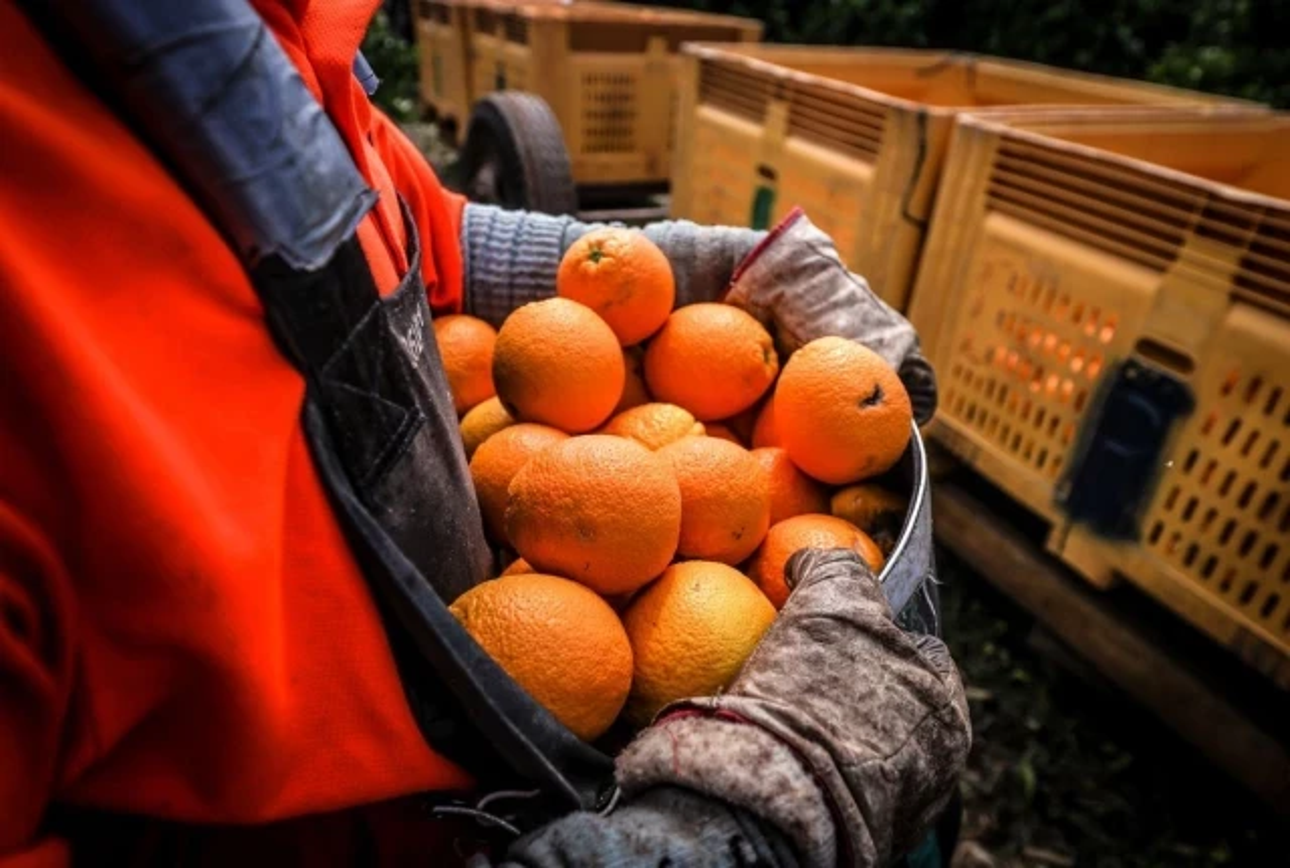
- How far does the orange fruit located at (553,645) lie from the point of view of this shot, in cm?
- Maybe 43 cm.
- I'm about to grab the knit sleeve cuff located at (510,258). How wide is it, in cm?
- 9 cm
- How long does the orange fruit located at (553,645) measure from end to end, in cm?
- around 8 cm
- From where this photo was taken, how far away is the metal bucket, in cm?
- 49 cm from the camera.
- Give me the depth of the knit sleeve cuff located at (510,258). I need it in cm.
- 69 cm.
